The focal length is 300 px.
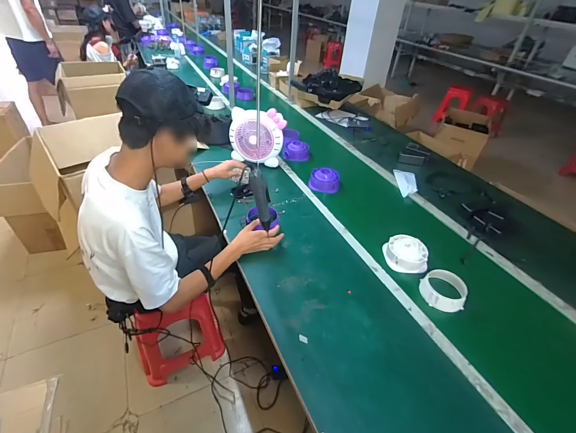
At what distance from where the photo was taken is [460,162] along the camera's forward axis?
2.420m

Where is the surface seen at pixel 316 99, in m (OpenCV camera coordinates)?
(0.197, -0.806, 2.018)

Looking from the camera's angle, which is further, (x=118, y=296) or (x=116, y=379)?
(x=116, y=379)

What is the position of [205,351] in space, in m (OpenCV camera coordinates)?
(-0.406, 0.655, 1.454)

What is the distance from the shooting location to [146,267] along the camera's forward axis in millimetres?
786

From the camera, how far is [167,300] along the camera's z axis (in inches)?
33.81

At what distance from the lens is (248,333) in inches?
64.83

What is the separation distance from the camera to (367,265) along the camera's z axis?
103.5 cm

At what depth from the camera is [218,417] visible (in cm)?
135.8

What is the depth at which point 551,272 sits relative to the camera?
3.649ft

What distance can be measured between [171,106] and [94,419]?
4.560ft

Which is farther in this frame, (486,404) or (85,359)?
(85,359)

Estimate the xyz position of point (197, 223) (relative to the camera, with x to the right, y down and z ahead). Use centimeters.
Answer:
(-56.9, 4.5, 184.0)

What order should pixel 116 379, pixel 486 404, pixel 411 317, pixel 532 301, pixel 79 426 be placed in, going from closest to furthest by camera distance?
pixel 486 404
pixel 411 317
pixel 532 301
pixel 79 426
pixel 116 379

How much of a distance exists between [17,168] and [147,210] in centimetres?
162.3

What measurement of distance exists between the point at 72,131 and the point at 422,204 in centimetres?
177.3

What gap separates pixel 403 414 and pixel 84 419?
134.1 centimetres

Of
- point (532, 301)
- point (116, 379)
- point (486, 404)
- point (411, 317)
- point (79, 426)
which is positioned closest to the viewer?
point (486, 404)

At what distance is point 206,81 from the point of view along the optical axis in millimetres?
2633

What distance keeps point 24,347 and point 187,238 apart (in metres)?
1.236

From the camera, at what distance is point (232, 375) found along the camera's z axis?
1.488 meters

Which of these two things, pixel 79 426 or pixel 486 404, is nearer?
pixel 486 404

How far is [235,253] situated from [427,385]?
0.646 metres
